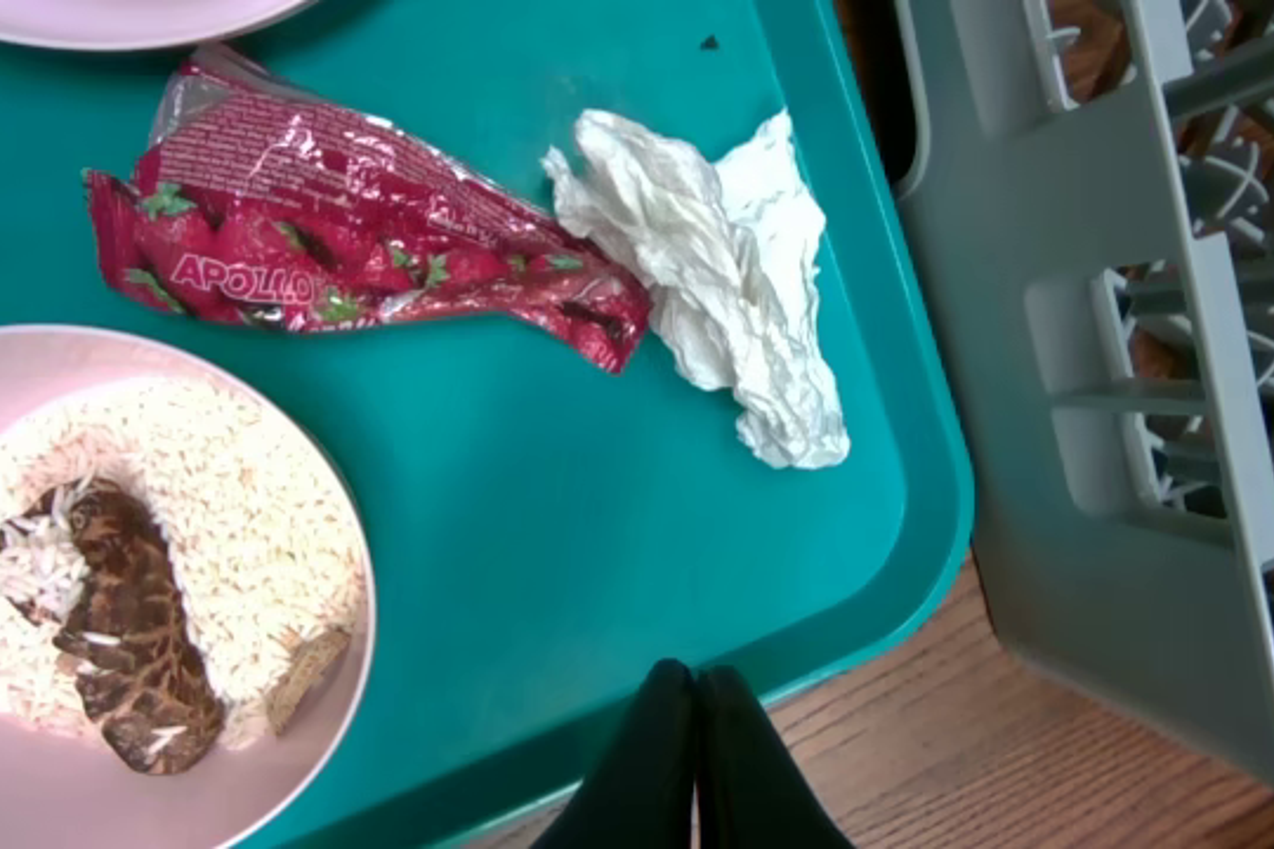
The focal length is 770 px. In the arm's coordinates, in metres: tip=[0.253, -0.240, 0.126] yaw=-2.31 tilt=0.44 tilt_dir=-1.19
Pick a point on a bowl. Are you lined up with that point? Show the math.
Bowl: at (38, 788)
Going straight down, the gripper lands at: (603, 515)
Error right in the image ≈ -0.131 m
Error up in the image ≈ -0.056 m
Image right, in the arm's axes = (cos(yaw), sin(yaw)) = (cos(-2.31), sin(-2.31)) = (-0.674, -0.739)
Image up, in the arm's axes = (-sin(yaw), cos(yaw)) = (0.739, -0.674)
Move = error right × image right + error up × image up = -0.131 × (-0.674, -0.739) + (-0.056) × (0.739, -0.674) = (0.047, 0.135) m
Target = tip + move = (0.253, -0.240) + (0.047, 0.135) = (0.300, -0.105) m
Distance to move = √(0.047² + 0.135²) = 0.143 m
Lined up (within 0.02 m)? 0.143 ≥ 0.02, so no
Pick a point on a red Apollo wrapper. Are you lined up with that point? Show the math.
Red Apollo wrapper: at (296, 222)
Going straight down, the gripper lands at: (603, 515)
Error right in the image ≈ -0.074 m
Error up in the image ≈ 0.076 m
Image right, in the arm's axes = (cos(yaw), sin(yaw)) = (cos(-2.31), sin(-2.31)) = (-0.674, -0.739)
Image up, in the arm's axes = (-sin(yaw), cos(yaw)) = (0.739, -0.674)
Move = error right × image right + error up × image up = -0.074 × (-0.674, -0.739) + 0.076 × (0.739, -0.674) = (0.106, 0.003) m
Target = tip + move = (0.253, -0.240) + (0.106, 0.003) = (0.359, -0.237) m
Distance to move = √(0.106² + 0.003²) = 0.106 m
Lined up (within 0.02 m)? 0.106 ≥ 0.02, so no
